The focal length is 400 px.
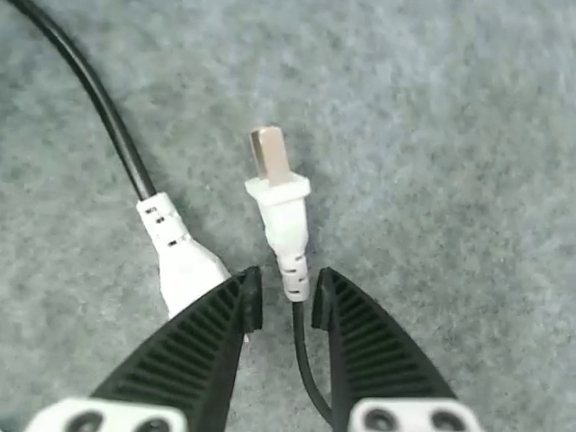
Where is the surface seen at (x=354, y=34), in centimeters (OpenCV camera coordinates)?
(1.8, -5.6, 12.6)

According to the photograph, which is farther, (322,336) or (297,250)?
(322,336)

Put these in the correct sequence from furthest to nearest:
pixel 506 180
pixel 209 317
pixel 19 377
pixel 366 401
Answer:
1. pixel 506 180
2. pixel 19 377
3. pixel 209 317
4. pixel 366 401

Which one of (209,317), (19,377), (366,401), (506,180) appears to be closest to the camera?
(366,401)

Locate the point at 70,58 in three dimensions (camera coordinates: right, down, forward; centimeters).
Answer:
(-6.2, -4.3, 11.1)

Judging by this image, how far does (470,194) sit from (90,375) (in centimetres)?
13.9

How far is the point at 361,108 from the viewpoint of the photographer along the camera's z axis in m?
0.130

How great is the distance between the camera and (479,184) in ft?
0.468

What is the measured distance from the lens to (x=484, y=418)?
0.160 meters

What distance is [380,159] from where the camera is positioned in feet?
0.441

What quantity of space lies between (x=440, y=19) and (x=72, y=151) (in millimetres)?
120

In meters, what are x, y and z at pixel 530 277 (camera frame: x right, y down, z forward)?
(0.088, 0.023, 0.153)

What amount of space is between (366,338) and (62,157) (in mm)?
97

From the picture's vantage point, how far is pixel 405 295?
14.4 centimetres

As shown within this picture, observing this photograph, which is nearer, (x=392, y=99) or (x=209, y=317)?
(x=209, y=317)

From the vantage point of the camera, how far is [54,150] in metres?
0.116

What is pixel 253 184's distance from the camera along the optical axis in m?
0.120

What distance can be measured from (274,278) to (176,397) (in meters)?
0.058

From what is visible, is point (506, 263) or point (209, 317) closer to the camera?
point (209, 317)

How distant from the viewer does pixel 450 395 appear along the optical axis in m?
0.081

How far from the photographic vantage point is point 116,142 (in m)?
0.116

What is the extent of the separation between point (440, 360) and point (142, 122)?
13.2 cm
